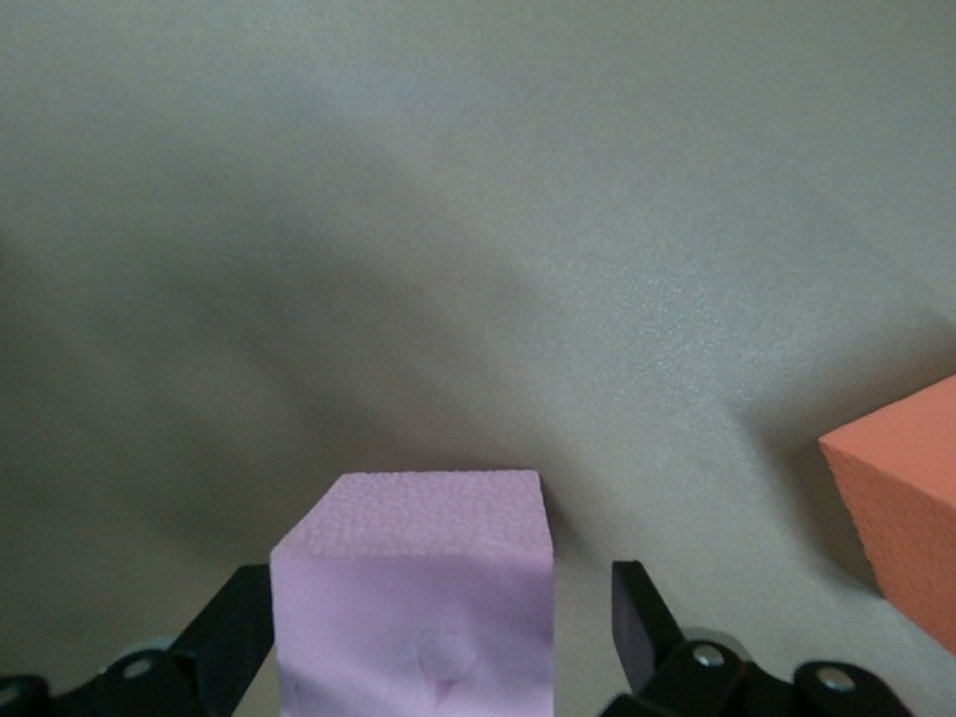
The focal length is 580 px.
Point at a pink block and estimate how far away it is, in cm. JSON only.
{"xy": [413, 581], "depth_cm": 11.5}
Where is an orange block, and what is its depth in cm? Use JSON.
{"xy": [891, 459], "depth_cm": 14.6}
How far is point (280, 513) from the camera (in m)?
0.179
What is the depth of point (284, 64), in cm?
16.3
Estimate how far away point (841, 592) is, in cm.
17.9
